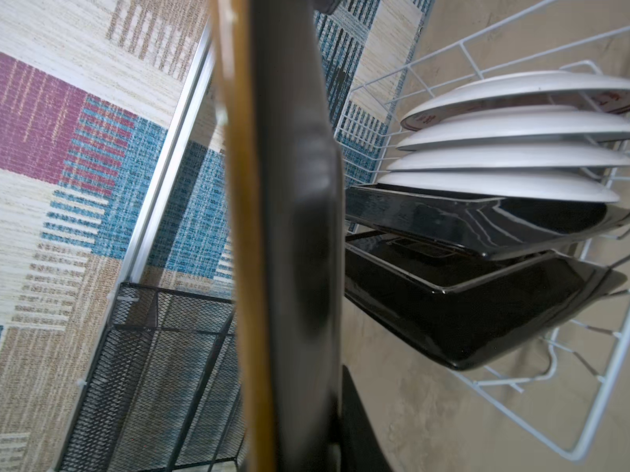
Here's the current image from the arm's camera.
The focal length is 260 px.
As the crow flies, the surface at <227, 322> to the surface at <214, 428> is 211 mm.
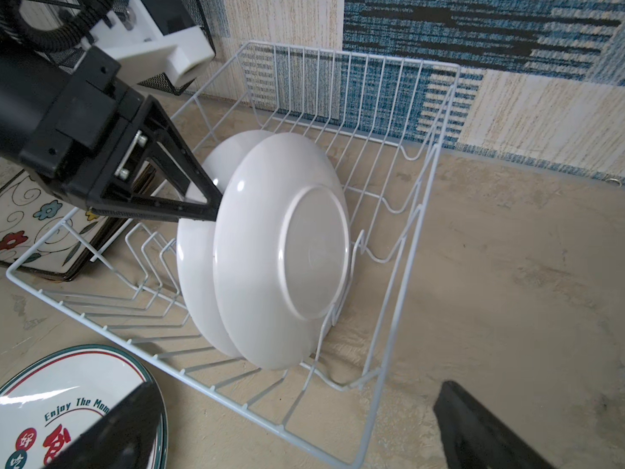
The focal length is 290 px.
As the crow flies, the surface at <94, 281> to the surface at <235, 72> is 433 mm.
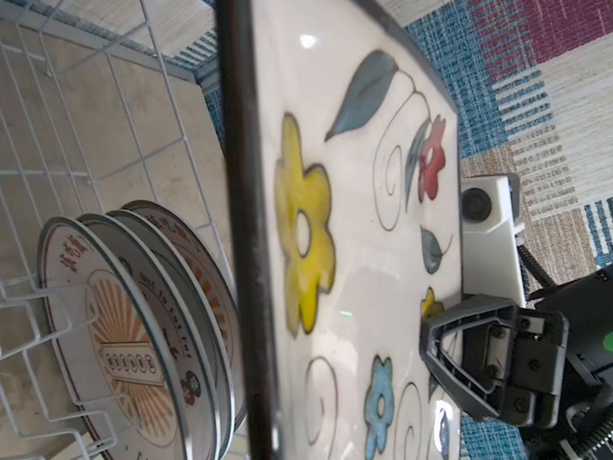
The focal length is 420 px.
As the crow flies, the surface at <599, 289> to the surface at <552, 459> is 123 mm.
